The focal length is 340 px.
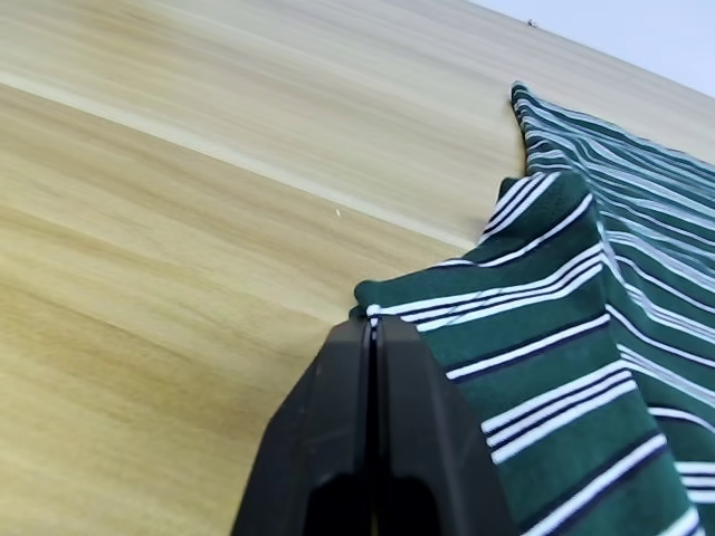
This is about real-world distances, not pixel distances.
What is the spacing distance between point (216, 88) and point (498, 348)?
0.197 m

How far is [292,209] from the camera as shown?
0.138 meters

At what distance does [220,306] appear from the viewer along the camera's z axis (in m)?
0.103

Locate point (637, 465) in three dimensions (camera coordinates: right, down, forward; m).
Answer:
(0.070, 0.045, 0.086)

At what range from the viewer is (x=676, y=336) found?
130mm

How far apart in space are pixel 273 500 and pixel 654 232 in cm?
22.8

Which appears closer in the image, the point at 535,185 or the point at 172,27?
the point at 535,185

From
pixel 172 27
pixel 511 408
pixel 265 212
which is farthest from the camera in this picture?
pixel 172 27

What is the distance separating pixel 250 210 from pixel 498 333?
0.101 m

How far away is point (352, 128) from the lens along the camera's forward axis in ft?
0.647

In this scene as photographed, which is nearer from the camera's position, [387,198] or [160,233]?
[160,233]

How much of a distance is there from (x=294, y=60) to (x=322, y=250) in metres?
0.190

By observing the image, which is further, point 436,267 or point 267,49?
point 267,49

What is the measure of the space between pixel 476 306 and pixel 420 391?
0.055 meters

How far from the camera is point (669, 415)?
0.101 meters

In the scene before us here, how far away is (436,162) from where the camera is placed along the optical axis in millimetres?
196

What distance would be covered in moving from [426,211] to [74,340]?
137mm

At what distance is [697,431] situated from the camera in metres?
0.100

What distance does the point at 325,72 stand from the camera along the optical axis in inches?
9.52

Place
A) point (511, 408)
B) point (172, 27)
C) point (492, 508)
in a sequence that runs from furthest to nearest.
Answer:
point (172, 27)
point (511, 408)
point (492, 508)

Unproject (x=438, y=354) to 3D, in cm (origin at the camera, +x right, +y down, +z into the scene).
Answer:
(2.1, 1.8, 9.5)

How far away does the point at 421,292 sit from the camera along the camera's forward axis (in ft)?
0.356

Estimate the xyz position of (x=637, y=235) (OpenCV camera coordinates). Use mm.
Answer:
(141, -28, 174)
